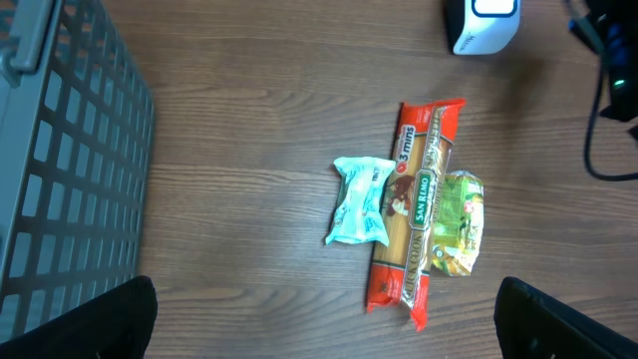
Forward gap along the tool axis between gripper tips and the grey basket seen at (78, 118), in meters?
Approx. 0.181 m

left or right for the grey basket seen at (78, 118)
Left

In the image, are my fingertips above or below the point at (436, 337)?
Above

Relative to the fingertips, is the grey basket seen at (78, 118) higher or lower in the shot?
Higher

